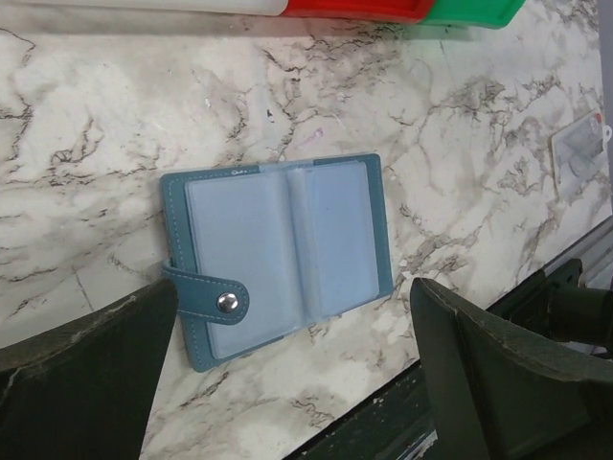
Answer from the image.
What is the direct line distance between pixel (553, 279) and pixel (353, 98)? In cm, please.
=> Looks like 35.4 centimeters.
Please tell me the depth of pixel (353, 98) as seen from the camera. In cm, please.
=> Roughly 29.1 centimeters.
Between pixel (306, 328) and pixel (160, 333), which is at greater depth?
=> Pixel (306, 328) sits farther back.
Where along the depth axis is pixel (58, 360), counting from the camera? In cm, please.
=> Its depth is about 7.9 centimeters.
